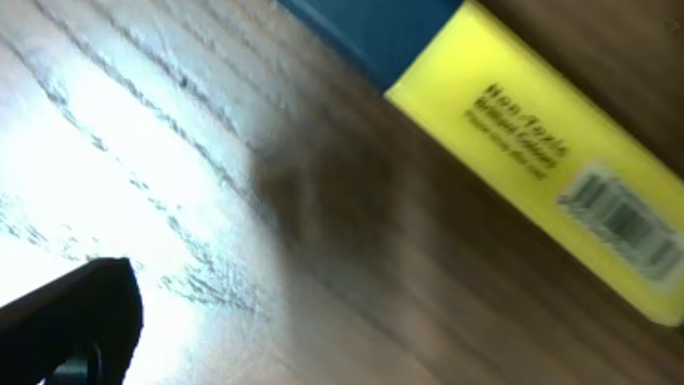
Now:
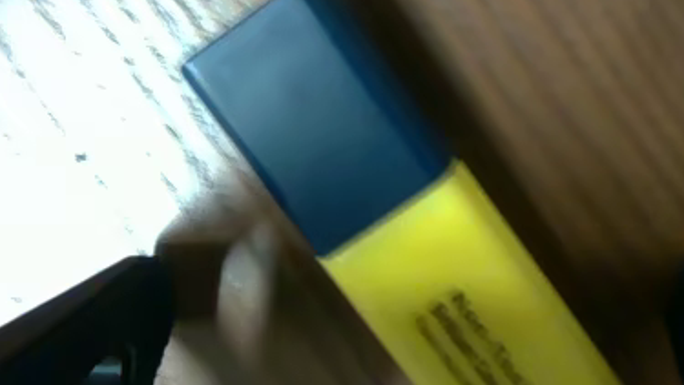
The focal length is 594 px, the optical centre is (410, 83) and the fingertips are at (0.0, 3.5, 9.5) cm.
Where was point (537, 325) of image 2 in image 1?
[555, 98]
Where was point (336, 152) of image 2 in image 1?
[380, 5]
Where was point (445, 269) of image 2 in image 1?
[479, 70]
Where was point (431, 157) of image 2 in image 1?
out of view
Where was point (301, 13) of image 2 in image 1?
out of view
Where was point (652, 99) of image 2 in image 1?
out of view
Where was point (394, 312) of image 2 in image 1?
[447, 112]
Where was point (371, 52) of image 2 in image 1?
out of view
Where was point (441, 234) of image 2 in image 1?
[470, 46]
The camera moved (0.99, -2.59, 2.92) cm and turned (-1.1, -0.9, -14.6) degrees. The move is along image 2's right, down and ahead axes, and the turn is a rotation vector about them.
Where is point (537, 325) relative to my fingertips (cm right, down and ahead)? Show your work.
In image 1: (555, 98)
Lens distortion: small
Corrected for the turn = (555, 98) rotated by (1.1, 0.9, 14.6) degrees = (558, 124)
Shift in y = 124 − 325 = -201 px
Pixels from centre = 124 − 83 = 41 px
Depth = (focal length × move down − pixels from centre × move ahead) / shift = (594 × (-2.59) − 41 × 2.92) / (-201) = (-1538.46 − 119.72) / (-201) = -1658.18 / (-201) = 8.2 cm
Right of the camera = (x − centre x) × depth / focal length = (537 − 410) × 8.2 / 594 = 1.8 cm
Down from the camera = (y − centre y) × depth / focal length = (325 − 83) × 8.2 / 594 = 3.3 cm
From the fingertips = (right, down, depth) − fingertips = (1.8, 3.3, 8.2) − (0.0, 3.5, 9.5) = (1.8, -0.2, -1.3) cm
Between the fingers? yes
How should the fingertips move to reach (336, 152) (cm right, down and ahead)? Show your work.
In image 1: (380, 5)
Lens distortion: small
Corrected for the turn = (380, 5) rotated by (1.1, 0.9, 14.6) degrees = (411, -10)
Shift in y = -10 − 152 = -162 px
Pixels from centre = -10 − 83 = -93 px
Depth = (focal length × move down − pixels from centre × move ahead) / shift = (594 × (-2.59) − (-93) × 2.92) / (-162) = (-1538.46 − (-271.56)) / (-162) = -1266.9 / (-162) = 7.8 cm
Right of the camera = (x − centre x) × depth / focal length = (336 − 410) × 7.8 / 594 = -1.0 cm
Down from the camera = (y − centre y) × depth / focal length = (152 − 83) × 7.8 / 594 = 0.9 cm
From the fingertips = (right, down, depth) − fingertips = (-1.0, 0.9, 7.8) − (0.0, 3.5, 9.5) = (-1.0, -2.6, -1.7) cm
Between the fingers? no
